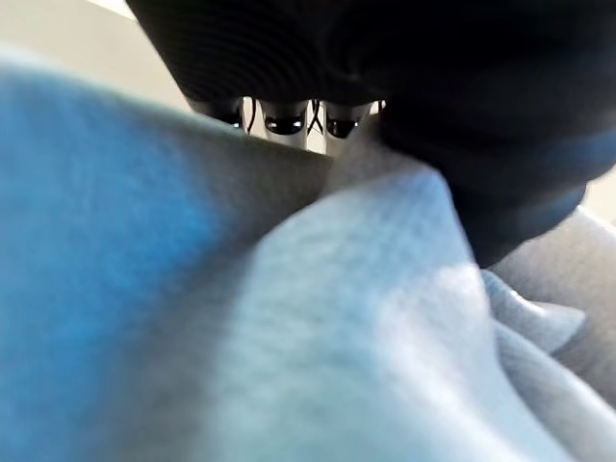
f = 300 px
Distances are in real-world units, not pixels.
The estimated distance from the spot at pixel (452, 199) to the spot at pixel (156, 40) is 0.076m.
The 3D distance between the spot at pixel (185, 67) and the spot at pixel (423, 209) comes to 0.065m.
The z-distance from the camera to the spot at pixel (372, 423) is 0.044m.
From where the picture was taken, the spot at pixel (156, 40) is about 0.066m away.
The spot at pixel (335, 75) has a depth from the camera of 0.067m.
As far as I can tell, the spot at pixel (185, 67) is 0.072m from the camera.
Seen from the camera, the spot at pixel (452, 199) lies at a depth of 0.074m.
